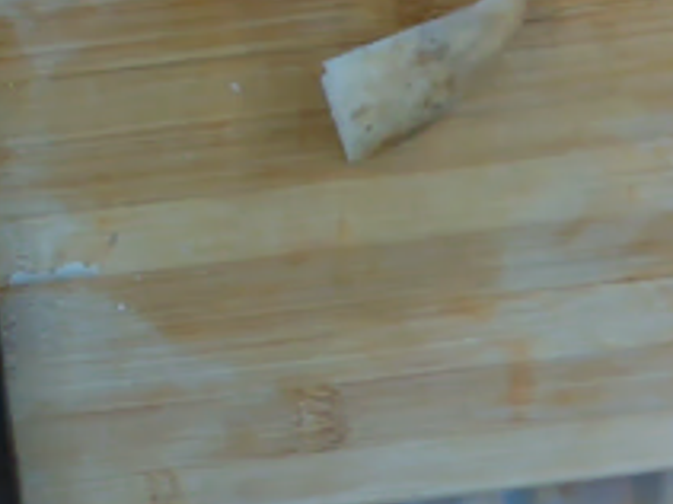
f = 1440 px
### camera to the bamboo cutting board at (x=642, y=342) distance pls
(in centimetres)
45.1 cm

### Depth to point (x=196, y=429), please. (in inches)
16.9 in

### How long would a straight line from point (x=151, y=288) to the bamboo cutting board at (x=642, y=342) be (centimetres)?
14.9 cm

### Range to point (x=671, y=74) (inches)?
17.8 in

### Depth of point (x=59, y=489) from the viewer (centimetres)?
42.2 cm

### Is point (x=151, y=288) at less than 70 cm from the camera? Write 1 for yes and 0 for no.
1

